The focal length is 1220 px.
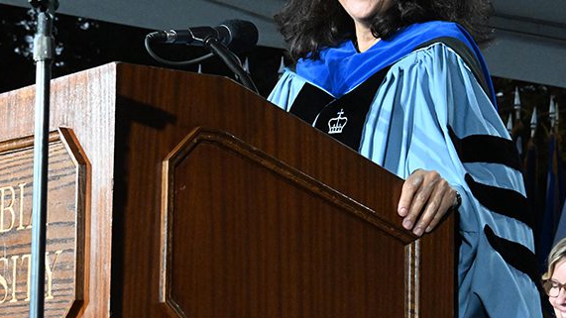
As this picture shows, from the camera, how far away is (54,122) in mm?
1657

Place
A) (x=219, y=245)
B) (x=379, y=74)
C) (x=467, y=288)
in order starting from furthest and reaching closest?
(x=379, y=74) → (x=467, y=288) → (x=219, y=245)

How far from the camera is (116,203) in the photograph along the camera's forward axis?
1530 millimetres

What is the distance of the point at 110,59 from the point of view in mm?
15876

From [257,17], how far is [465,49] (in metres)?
2.95

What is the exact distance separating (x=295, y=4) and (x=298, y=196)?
50.7 inches

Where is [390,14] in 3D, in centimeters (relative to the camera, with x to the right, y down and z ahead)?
(23, -31, 265)

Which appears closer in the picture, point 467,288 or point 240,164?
point 240,164

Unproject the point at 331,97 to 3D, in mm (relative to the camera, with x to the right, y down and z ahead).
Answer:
(105, -132, 2641)

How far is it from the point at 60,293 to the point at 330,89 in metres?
1.20

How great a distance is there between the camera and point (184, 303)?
1593 millimetres

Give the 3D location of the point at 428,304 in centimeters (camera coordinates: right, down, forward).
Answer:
(23, 23, 192)

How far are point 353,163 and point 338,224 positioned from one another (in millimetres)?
95

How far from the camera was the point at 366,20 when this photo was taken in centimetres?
267

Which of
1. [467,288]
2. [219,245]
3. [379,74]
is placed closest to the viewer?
[219,245]

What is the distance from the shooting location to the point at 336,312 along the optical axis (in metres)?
1.78

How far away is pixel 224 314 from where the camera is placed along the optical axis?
1641 mm

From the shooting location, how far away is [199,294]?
63.5 inches

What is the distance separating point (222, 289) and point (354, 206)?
272mm

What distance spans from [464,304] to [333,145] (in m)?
0.52

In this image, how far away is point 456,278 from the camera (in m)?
2.01

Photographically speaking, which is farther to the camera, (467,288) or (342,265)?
(467,288)

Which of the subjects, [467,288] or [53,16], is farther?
[467,288]
